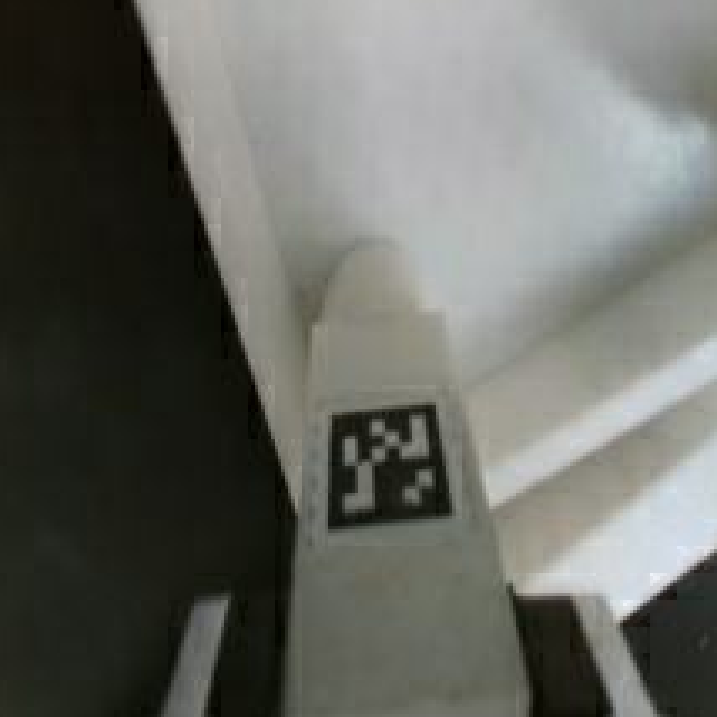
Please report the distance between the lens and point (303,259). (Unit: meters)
0.142 meters.
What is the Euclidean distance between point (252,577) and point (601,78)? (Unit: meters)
0.133 meters.
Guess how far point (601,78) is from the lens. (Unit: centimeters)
13.4 centimeters.
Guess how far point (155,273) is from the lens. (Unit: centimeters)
14.8 centimeters.
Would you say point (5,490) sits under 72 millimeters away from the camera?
Nope.
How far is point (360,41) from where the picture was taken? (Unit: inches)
5.1 inches.
